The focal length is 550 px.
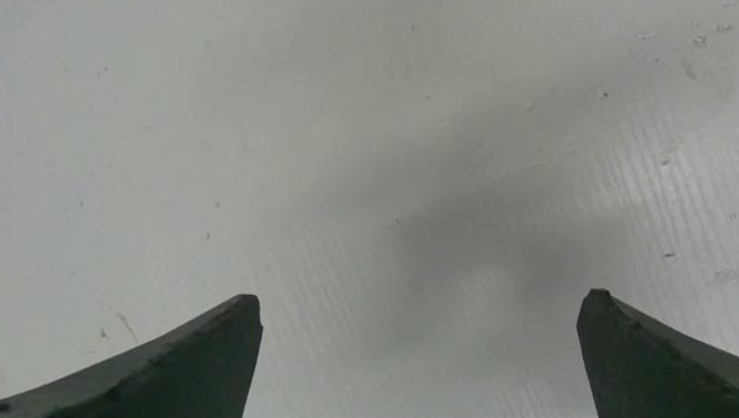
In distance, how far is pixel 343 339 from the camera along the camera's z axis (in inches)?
10.28

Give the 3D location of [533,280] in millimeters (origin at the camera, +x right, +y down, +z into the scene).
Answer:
(72, 31, 231)

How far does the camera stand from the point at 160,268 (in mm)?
292

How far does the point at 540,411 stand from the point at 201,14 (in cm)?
24.6

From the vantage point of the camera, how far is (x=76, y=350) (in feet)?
1.020

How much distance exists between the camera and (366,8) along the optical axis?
25.2cm

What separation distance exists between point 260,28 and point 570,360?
0.685ft

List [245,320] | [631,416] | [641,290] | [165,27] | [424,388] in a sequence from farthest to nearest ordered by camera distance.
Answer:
[165,27]
[424,388]
[641,290]
[245,320]
[631,416]

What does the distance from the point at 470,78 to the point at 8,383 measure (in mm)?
310

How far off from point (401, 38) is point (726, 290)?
17.5 centimetres

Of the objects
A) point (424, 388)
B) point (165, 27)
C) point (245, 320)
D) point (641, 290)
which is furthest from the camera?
point (165, 27)

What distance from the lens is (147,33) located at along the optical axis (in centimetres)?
28.8

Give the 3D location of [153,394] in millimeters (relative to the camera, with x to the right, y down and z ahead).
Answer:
(-36, 31, 93)

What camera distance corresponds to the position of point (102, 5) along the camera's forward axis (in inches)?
11.66

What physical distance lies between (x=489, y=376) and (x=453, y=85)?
5.15 inches

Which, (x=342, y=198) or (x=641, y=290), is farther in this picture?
(x=342, y=198)

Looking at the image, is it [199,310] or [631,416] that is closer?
[631,416]

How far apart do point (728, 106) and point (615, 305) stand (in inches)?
5.33

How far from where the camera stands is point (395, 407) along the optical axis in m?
0.255

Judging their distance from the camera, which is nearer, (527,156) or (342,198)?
(527,156)

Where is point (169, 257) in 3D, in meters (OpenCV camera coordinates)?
(-0.102, 0.025, 0.290)

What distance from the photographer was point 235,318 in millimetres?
131

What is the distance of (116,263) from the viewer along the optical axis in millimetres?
300
